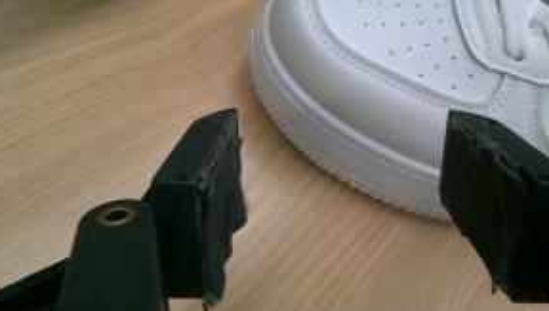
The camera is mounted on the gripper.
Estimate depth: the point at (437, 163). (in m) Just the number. 0.15
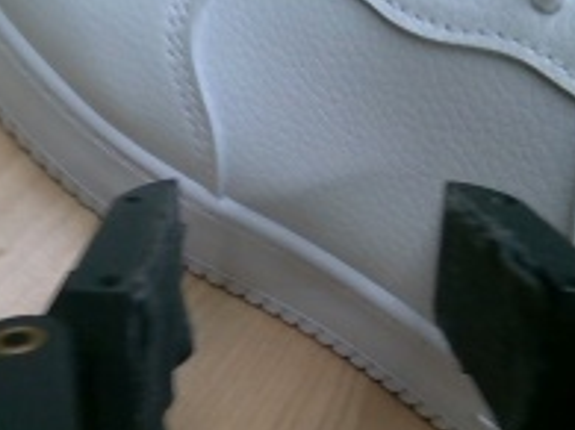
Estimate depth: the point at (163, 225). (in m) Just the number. 0.09
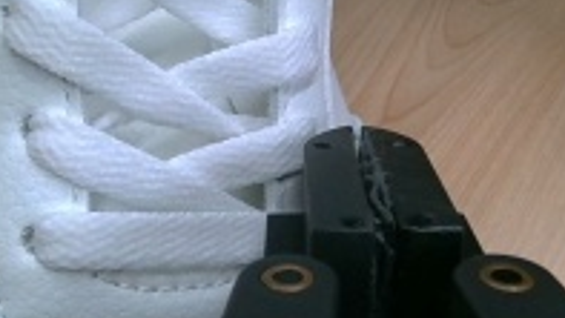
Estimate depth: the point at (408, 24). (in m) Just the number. 0.22
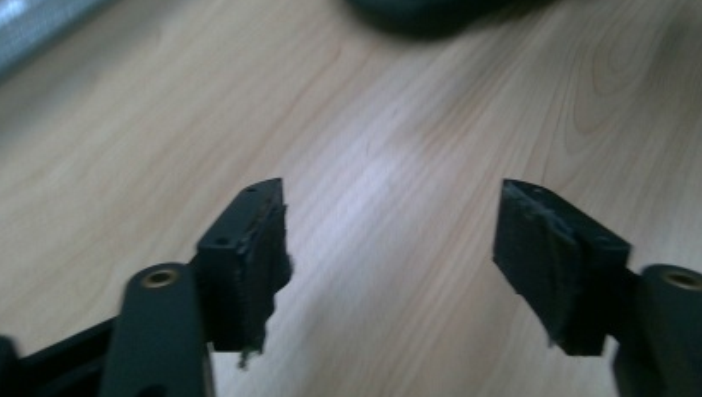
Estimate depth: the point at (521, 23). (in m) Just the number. 0.22
